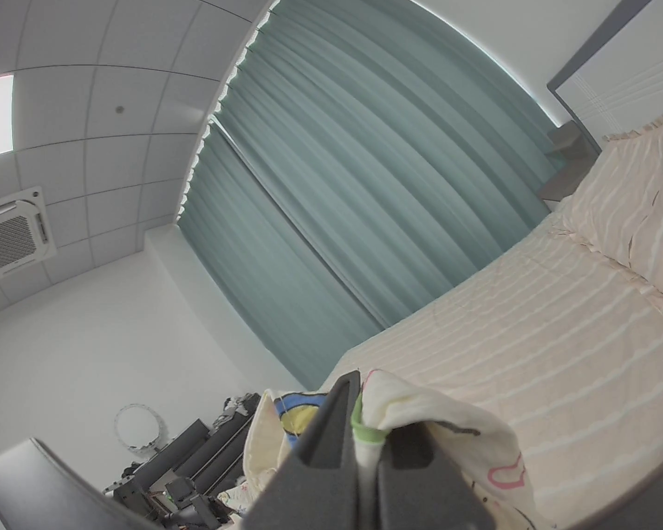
What's the distance to the spot at pixel (441, 207) from the camera position in centimetres? Reply in plain English.
Answer:
The scene depth at the spot at pixel (441, 207) is 134.7 cm.
Which is closest to the camera between the spot at pixel (249, 375) and the spot at pixel (540, 77)? Reply in plain English.
Answer:
Comparing the spot at pixel (249, 375) with the spot at pixel (540, 77), the nearer to the camera is the spot at pixel (540, 77).
How far would I have to move to get from the spot at pixel (462, 72) to the spot at pixel (540, 77) in a straight line in centimetres? Reply in plain English.
Answer:
The straight-line distance between the spot at pixel (462, 72) and the spot at pixel (540, 77) is 48.9 cm.
I want to know how far the spot at pixel (433, 117) is from the camera. Use centimetres. Reply in plain English.
Answer:
The spot at pixel (433, 117) sits 118.0 cm from the camera.
Estimate the distance from the camera to the spot at pixel (579, 213). Use centimetres. Reply in plain English.
Answer:
The scene depth at the spot at pixel (579, 213) is 50.2 cm.
I need the depth offset of the spot at pixel (209, 397) relative to the spot at pixel (462, 72), please. Use centimetres. Reply in plain English.
Answer:
The distance from the camera to the spot at pixel (209, 397) exceeds that to the spot at pixel (462, 72) by 142.4 cm.
